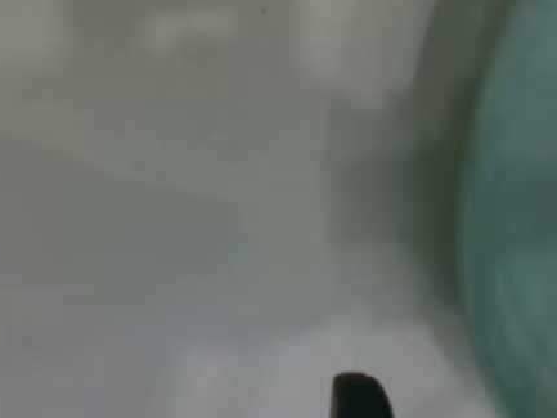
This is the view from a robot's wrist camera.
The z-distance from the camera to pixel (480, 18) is 7.4 in.
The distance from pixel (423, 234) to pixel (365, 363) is 1.5 in.
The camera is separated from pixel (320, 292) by 7.9 in.
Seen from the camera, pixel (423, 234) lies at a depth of 7.9 in.
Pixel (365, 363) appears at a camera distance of 8.2 in.
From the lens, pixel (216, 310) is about 7.7 in away.
